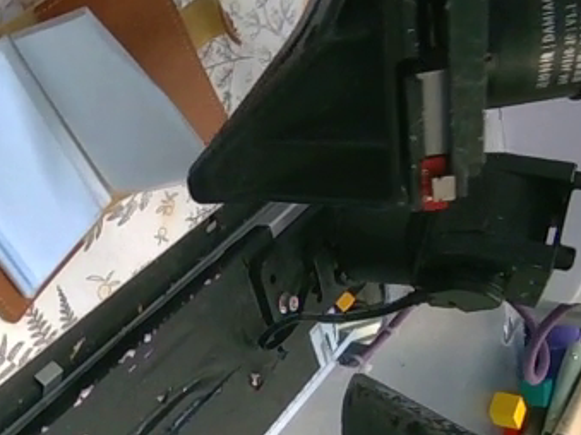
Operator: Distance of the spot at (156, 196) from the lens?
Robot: 15.7 inches.
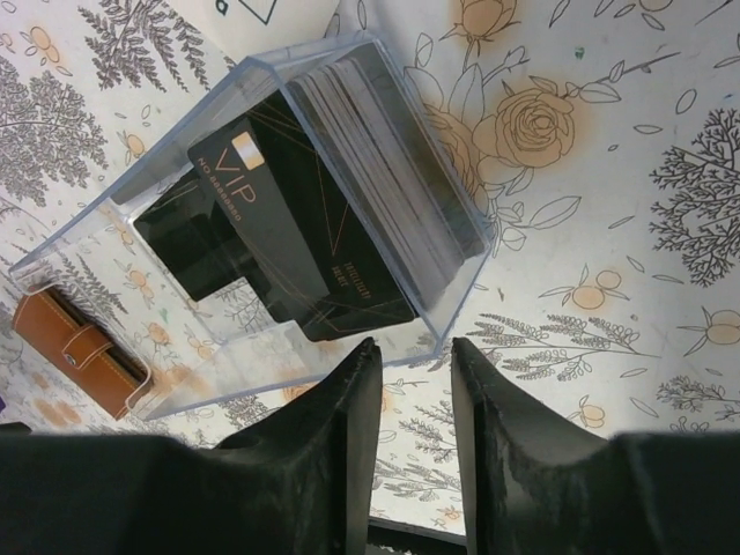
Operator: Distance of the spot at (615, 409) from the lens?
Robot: 8.0 inches.
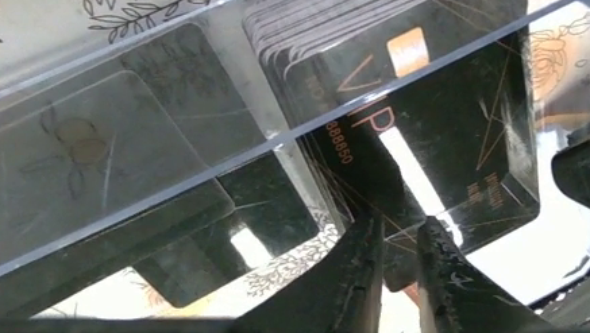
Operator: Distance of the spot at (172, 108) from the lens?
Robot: 6.0 inches.
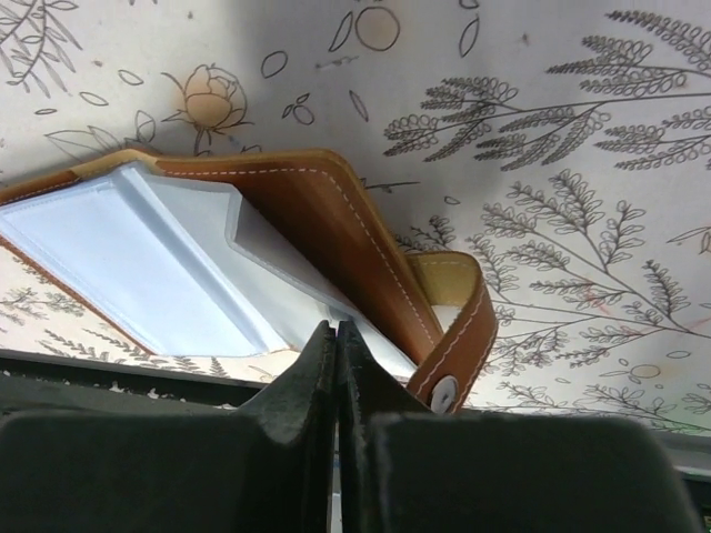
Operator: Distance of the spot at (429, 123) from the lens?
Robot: 4.5 inches.
